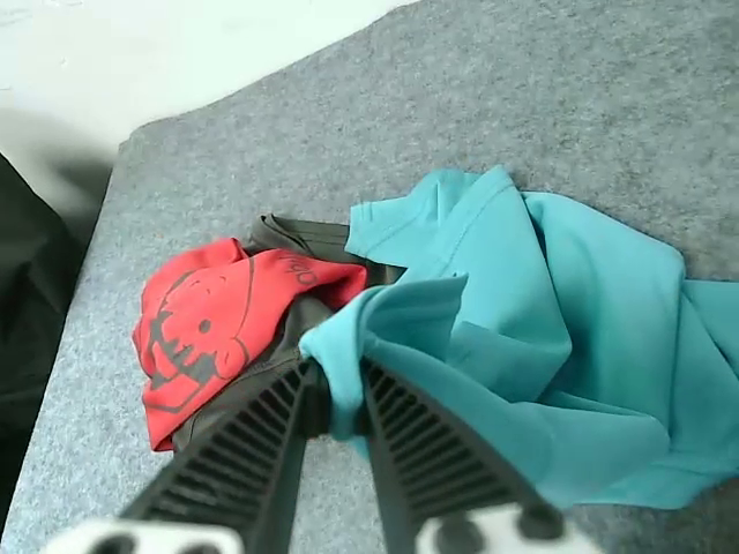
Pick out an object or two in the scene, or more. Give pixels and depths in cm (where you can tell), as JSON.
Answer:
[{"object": "dark olive shirt", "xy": [295, 237], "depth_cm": 41.4}, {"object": "red shirt", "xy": [202, 324], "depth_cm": 34.2}, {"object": "teal shirt", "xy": [543, 335]}]

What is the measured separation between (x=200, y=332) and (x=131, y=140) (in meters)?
0.387

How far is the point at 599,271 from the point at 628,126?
0.120 m

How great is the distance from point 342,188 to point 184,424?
21.3 centimetres

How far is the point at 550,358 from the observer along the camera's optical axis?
23.4cm

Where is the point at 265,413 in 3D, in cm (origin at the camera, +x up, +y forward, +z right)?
(-2.8, 10.6, -2.1)

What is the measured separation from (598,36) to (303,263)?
26.7 cm

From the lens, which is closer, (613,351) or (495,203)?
(613,351)

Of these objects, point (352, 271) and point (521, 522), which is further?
point (352, 271)

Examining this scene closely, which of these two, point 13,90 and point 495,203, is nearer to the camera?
point 495,203

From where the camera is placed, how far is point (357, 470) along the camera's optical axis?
0.311 m

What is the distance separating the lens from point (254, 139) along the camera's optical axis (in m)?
0.516

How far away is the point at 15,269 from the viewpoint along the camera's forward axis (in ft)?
1.657

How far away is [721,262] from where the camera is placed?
0.270 meters

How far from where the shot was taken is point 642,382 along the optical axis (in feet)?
0.744

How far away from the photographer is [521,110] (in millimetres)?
376

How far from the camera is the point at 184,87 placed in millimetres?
573

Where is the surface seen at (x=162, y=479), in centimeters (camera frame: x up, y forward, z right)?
(-3.3, 8.7, -3.4)
